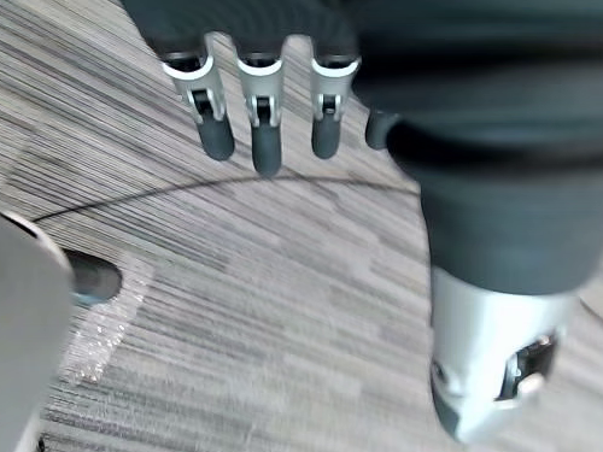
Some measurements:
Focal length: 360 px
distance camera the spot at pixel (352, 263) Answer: 71.1 centimeters
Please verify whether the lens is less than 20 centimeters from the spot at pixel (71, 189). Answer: no
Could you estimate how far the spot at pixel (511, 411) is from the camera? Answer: 11.6 centimeters
